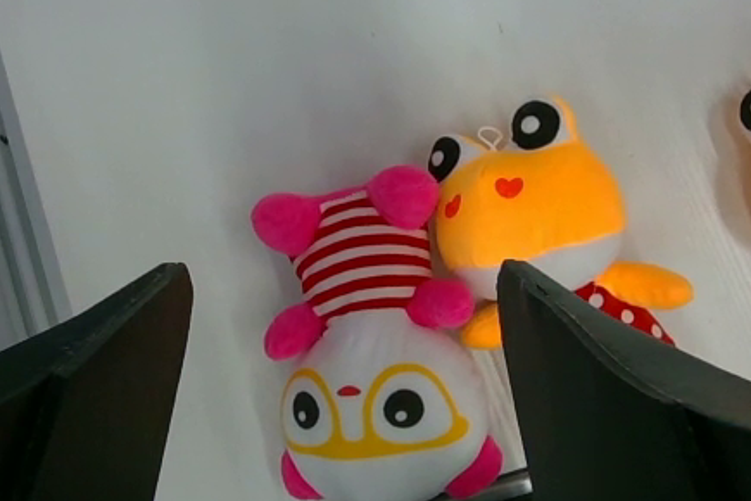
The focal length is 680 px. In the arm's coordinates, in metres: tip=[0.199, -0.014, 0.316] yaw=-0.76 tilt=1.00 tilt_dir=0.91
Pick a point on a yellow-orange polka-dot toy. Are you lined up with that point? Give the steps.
Yellow-orange polka-dot toy: at (544, 209)
Where the gripper would land if lowered straight down: (413, 275)
Error right in the image ≈ 0.072 m
Error up in the image ≈ 0.034 m
Image right, in the arm's axes = (cos(yaw), sin(yaw)) = (cos(-0.76), sin(-0.76)) = (0.725, -0.689)
Image up, in the arm's axes = (-sin(yaw), cos(yaw)) = (0.689, 0.725)
Move = error right · image right + error up · image up = 0.072 · (0.725, -0.689) + 0.034 · (0.689, 0.725) = (0.076, -0.025) m
New position = tip + move = (0.199, -0.014) + (0.076, -0.025) = (0.275, -0.039) m
Distance to move = √(0.076² + (-0.025)²) = 0.080 m
Lined up (within 0.02 m)? 0.080 ≥ 0.02, so no
